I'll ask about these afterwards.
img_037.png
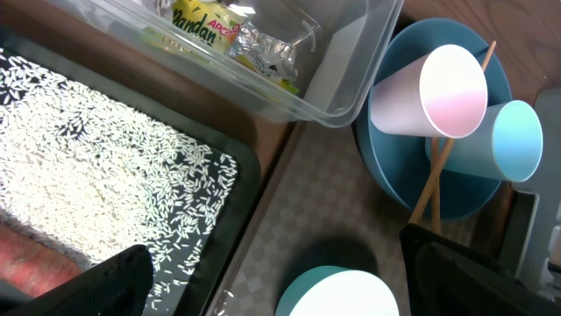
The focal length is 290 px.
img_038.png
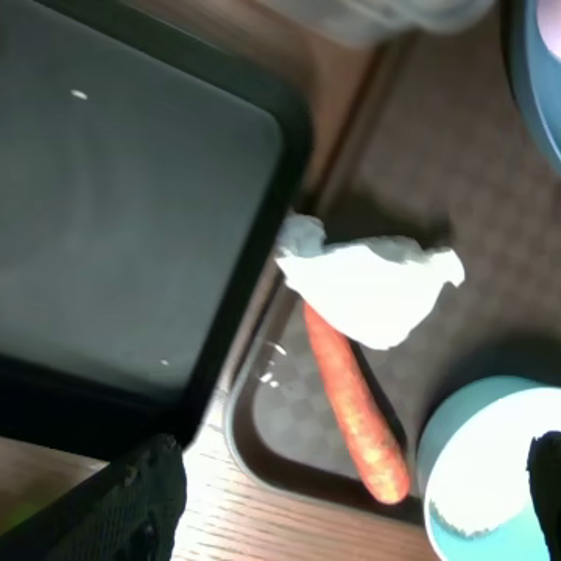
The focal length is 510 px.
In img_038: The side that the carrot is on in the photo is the right.
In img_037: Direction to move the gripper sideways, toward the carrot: left.
